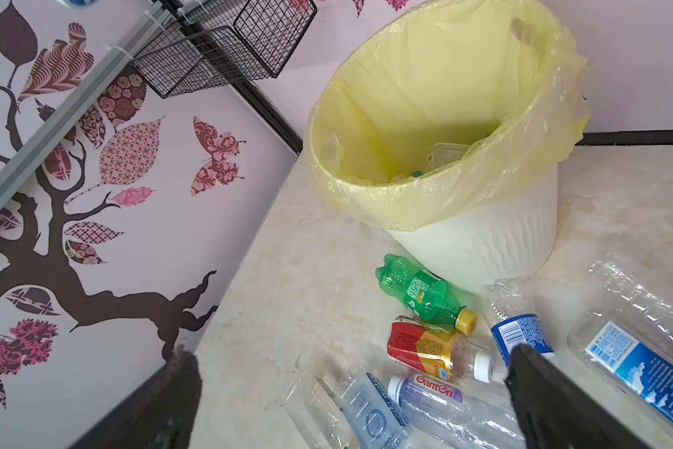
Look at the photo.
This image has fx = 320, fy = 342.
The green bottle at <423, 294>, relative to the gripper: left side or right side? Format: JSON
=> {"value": "right"}
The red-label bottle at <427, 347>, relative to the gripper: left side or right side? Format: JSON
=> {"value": "right"}
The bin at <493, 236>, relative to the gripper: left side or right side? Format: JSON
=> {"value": "right"}
